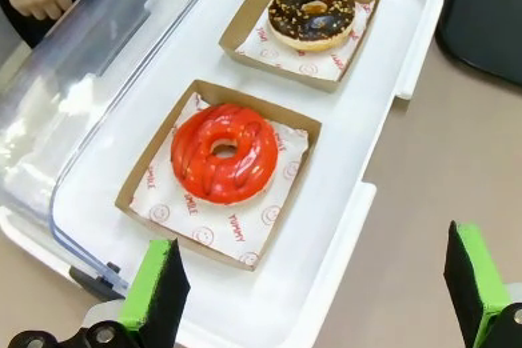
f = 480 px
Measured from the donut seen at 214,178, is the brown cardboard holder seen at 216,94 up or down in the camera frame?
up
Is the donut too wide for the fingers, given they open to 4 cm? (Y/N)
Y
